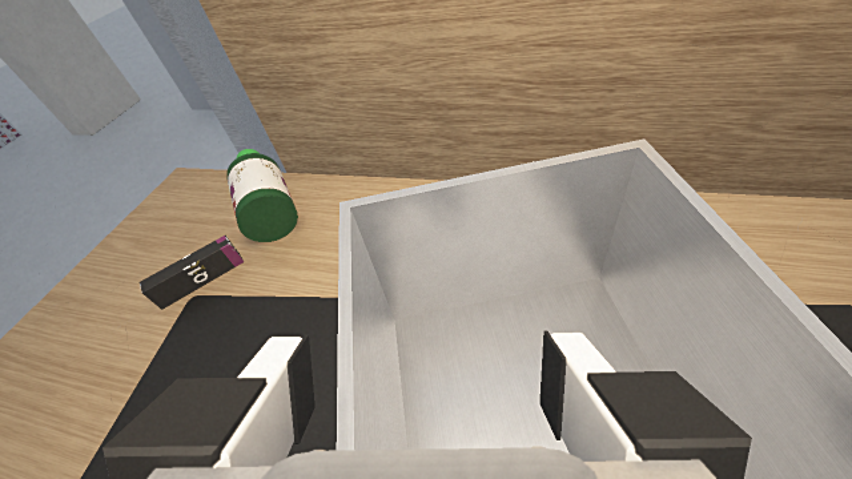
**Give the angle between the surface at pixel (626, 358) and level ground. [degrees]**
0°.

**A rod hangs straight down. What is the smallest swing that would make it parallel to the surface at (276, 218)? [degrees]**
0°.

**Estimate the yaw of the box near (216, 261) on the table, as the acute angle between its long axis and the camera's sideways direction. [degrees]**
37°.

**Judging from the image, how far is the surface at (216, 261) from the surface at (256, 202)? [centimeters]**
7cm.

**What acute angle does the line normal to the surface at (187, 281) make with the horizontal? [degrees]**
0°.

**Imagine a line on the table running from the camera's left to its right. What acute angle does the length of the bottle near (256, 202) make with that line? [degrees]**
63°.

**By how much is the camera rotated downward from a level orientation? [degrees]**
47°.

